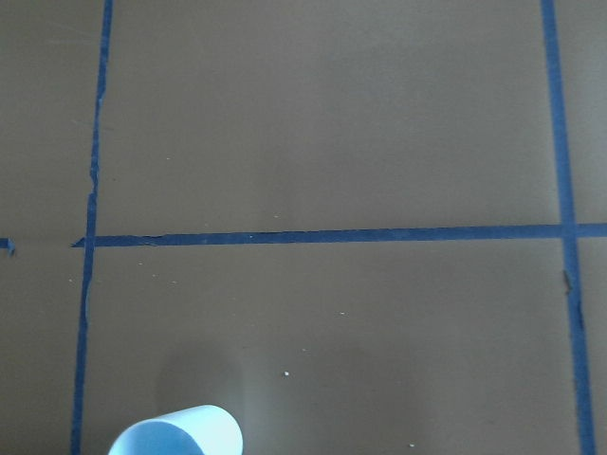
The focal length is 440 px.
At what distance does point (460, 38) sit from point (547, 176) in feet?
0.438

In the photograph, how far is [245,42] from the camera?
400 millimetres

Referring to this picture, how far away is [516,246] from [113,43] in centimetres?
41.0

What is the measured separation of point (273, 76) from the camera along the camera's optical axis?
39.0cm

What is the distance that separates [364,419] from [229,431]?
103mm

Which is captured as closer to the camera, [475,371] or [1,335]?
[475,371]

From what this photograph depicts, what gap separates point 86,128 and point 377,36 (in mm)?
284

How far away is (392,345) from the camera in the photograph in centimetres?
34.0

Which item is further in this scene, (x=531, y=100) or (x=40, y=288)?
(x=40, y=288)

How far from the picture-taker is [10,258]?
41.8 centimetres

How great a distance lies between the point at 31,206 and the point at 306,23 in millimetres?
312

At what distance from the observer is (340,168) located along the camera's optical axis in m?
0.367

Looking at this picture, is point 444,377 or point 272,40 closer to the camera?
point 444,377

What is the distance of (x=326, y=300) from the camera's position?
35.5cm

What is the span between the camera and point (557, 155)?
33.6cm

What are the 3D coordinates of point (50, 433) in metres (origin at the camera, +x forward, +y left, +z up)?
(0.386, 0.225, -0.184)

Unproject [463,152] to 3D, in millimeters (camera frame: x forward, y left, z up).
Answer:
(349, -126, 59)

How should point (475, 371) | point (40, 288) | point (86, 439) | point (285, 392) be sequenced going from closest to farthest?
1. point (475, 371)
2. point (285, 392)
3. point (86, 439)
4. point (40, 288)

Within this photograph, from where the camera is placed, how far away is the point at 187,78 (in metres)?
0.407

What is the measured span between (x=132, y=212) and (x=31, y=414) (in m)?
0.202

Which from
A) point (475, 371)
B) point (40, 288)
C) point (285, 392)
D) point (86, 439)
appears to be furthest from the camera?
point (40, 288)

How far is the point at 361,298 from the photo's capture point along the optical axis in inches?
13.76

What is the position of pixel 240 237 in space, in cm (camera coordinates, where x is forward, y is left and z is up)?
(37.6, 5.5, -1.0)
